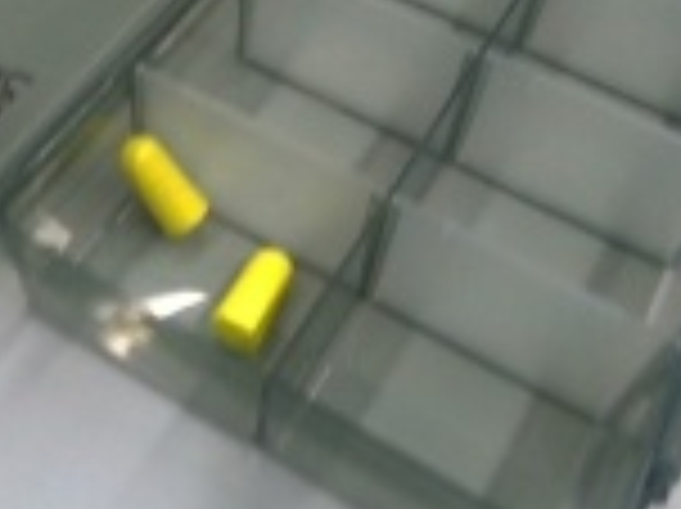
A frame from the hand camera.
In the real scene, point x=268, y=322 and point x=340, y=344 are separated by 2 centimetres, point to point.
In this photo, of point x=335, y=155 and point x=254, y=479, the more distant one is point x=335, y=155.
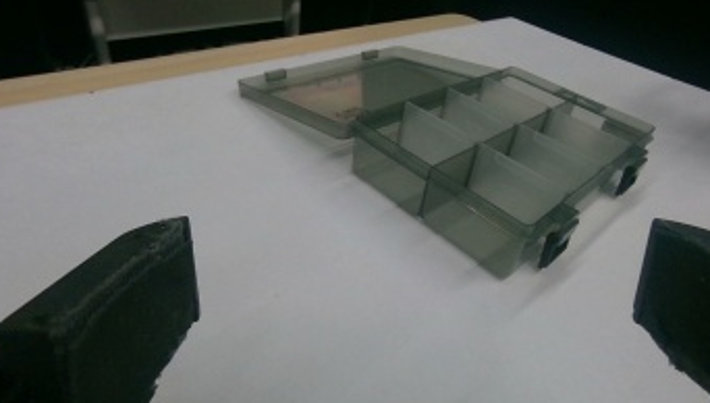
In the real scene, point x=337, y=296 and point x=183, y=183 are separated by 13 centimetres, point to point.
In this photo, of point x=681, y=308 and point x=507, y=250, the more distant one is point x=507, y=250.
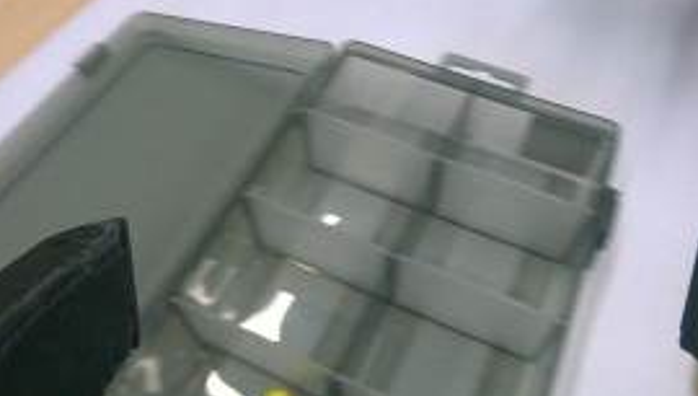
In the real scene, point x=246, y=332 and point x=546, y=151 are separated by 16 centimetres, point to point.
